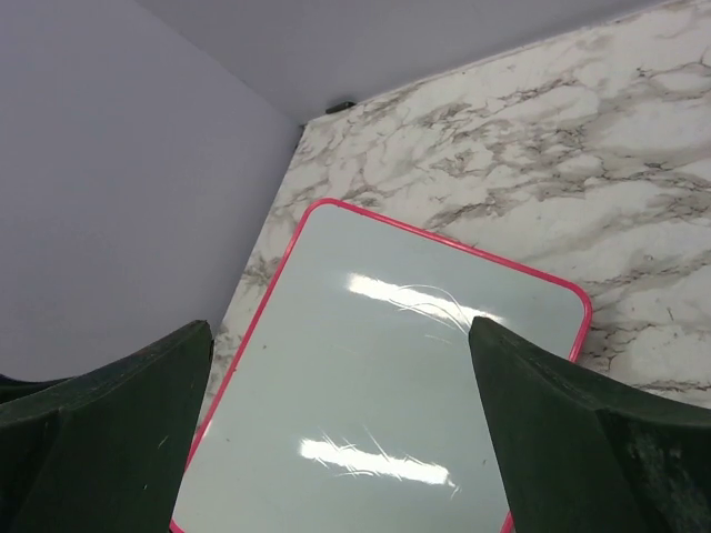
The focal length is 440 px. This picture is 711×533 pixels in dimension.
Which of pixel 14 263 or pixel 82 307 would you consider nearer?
pixel 14 263

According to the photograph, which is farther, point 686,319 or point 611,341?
point 611,341

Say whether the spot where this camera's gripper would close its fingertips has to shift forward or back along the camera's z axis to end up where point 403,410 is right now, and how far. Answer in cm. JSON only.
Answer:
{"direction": "forward", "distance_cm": 22.2}

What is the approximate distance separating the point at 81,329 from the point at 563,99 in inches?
31.73

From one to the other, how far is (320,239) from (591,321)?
258 mm

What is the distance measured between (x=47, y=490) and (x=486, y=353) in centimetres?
10.8

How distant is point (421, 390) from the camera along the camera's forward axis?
0.372m

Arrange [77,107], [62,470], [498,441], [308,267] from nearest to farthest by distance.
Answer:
[62,470], [498,441], [308,267], [77,107]

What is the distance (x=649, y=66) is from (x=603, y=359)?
1.006 ft

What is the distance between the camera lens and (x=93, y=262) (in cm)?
74.4

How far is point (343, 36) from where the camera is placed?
684 mm

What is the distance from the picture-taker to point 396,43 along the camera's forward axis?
663 mm

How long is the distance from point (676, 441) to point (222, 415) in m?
0.415

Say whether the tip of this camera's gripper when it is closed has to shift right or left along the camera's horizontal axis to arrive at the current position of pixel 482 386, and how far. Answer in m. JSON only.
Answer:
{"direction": "right", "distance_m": 0.044}

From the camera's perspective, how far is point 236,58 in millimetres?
838

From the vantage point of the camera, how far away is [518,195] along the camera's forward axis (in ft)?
1.591

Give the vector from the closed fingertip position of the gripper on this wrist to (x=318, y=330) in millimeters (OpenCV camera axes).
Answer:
(-32, 38, 261)

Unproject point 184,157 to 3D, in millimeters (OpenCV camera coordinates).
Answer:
(-334, -215, 835)

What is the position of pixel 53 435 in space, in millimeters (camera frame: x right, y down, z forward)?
(-52, 28, 73)

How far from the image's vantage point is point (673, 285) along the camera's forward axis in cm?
34.4

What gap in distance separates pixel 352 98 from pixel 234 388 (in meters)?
0.614

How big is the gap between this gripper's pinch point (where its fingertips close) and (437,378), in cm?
24.5

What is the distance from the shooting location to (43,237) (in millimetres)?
696

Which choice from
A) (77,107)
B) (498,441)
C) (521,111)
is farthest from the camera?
(77,107)

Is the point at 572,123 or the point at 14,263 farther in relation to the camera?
the point at 14,263

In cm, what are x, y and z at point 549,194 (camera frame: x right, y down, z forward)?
(20.1, -7.8, 45.7)

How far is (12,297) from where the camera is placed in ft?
2.209
